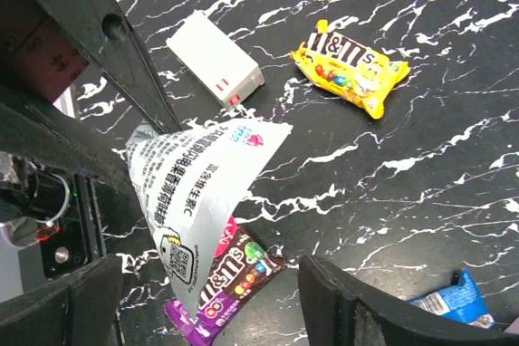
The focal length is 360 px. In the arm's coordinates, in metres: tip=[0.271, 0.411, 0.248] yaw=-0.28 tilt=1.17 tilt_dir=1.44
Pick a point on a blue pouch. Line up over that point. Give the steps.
Blue pouch: pixel (459, 302)
Going straight down, the gripper lands at: (210, 260)
Offset right in the image ≈ 0.136 m
Offset up in the image ≈ -0.014 m
Image right, in the arm's axes = (cos(yaw), sin(yaw)) = (cos(-0.28), sin(-0.28)) = (0.961, -0.276)
Image up, in the arm's axes = (-sin(yaw), cos(yaw)) = (0.276, 0.961)
Move = offset right × image right + offset up × image up = 0.136 × (0.961, -0.276) + (-0.014) × (0.276, 0.961) = (0.127, -0.051) m
Target = tip + move = (0.271, 0.411) + (0.127, -0.051) = (0.398, 0.360) m
Distance to move = √(0.127² + (-0.051)²) = 0.137 m
Already lined up (within 0.02 m)? 0.137 ≥ 0.02, so no
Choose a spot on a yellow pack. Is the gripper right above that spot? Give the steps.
Yellow pack: pixel (341, 65)
Going straight down, the gripper lands at: (210, 260)
Offset right in the image ≈ 0.067 m
Offset up in the image ≈ 0.223 m
Image right, in the arm's axes = (cos(yaw), sin(yaw)) = (cos(-0.28), sin(-0.28)) = (0.961, -0.276)
Image up, in the arm's axes = (-sin(yaw), cos(yaw)) = (0.276, 0.961)
Move = offset right × image right + offset up × image up = 0.067 × (0.961, -0.276) + 0.223 × (0.276, 0.961) = (0.126, 0.196) m
Target = tip + move = (0.271, 0.411) + (0.126, 0.196) = (0.397, 0.607) m
Distance to move = √(0.126² + 0.196²) = 0.233 m
Lined up (within 0.02 m)? 0.233 ≥ 0.02, so no
